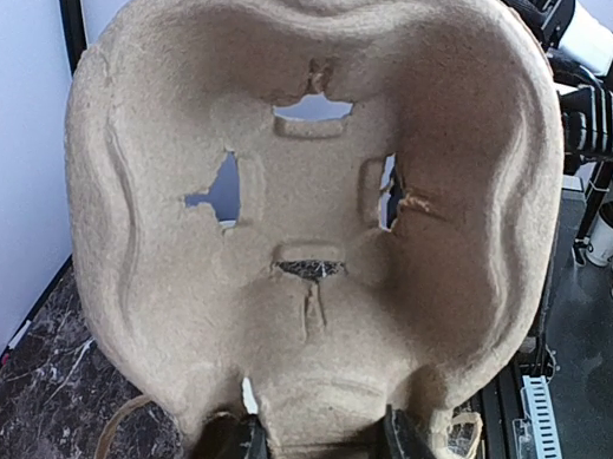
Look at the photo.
Along the camera's viewing axis, point <103, 292> is 7.7 centimetres out.
Comparing point <580, 327> with point <423, 31>, the nearer to the camera is point <423, 31>.
Looking through the camera, point <540, 398> is about 48.2 centimetres away.
The estimated depth of point <604, 427> from the camera is 42.7 centimetres.
Point <503, 251> has a depth from the camera of 8.2 centimetres.
From the lens, point <386, 25> is about 7.1 centimetres away.
